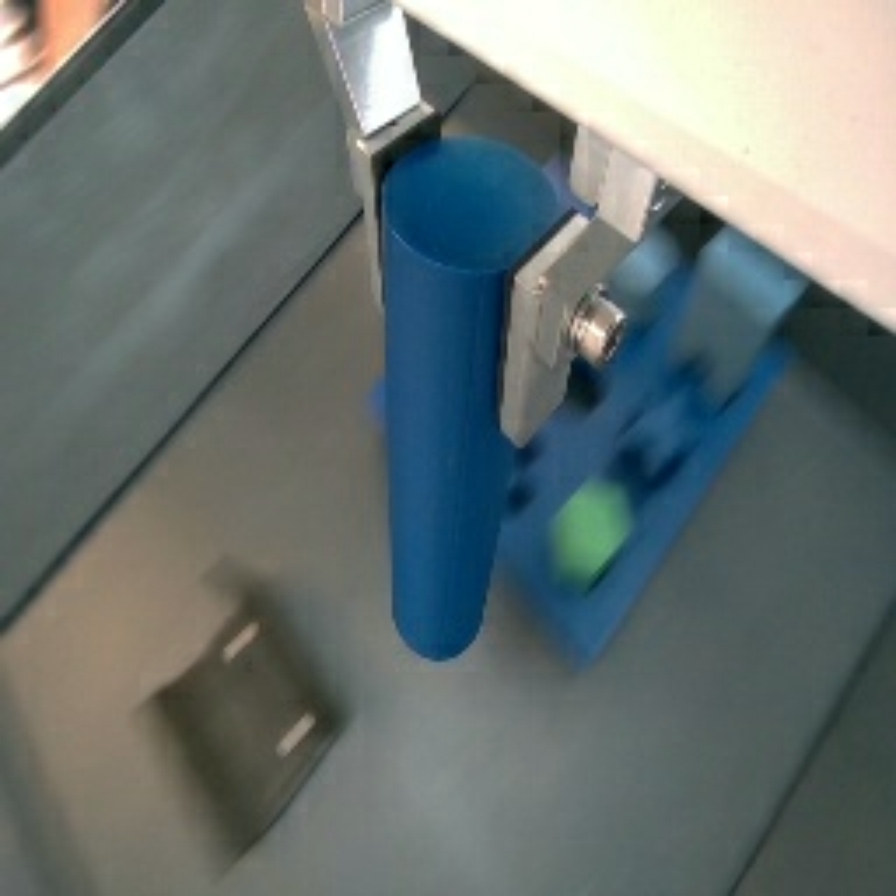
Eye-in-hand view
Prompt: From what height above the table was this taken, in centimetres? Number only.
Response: 44.7

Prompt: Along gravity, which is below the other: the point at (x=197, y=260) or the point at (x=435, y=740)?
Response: point at (x=435, y=740)

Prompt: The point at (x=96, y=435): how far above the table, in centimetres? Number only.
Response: 3.4

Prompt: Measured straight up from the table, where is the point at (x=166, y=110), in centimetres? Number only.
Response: 11.2

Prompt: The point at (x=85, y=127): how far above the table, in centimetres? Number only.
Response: 13.3

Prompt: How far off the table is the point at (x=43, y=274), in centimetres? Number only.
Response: 10.3

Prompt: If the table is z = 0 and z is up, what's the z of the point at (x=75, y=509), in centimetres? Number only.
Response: 1.6

